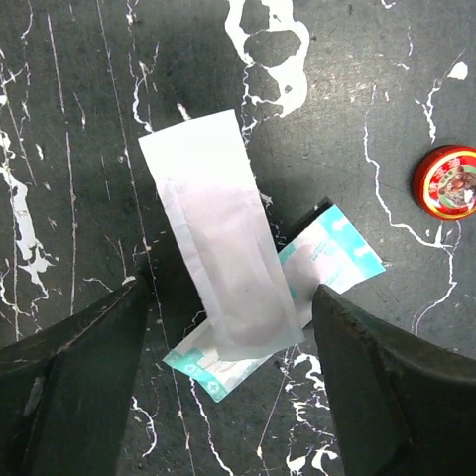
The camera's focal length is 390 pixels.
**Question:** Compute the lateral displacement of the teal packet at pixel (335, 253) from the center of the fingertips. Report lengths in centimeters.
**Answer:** 4.0cm right.

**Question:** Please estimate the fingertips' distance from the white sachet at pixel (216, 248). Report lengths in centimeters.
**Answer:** Roughly 2.6cm.

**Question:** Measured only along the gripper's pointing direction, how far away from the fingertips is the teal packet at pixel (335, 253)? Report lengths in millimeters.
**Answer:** Roughly 8mm.

